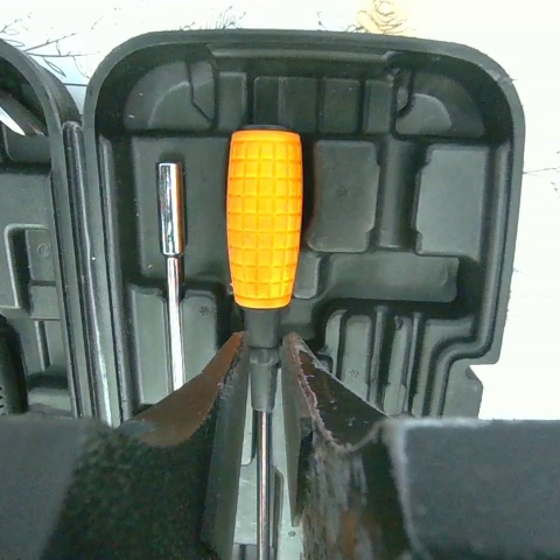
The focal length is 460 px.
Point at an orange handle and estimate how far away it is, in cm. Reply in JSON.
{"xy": [264, 189], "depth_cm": 14.5}
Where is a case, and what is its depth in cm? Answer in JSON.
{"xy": [408, 125], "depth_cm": 17.1}
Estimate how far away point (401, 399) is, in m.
0.18
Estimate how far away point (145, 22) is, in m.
0.17
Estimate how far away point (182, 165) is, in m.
0.18
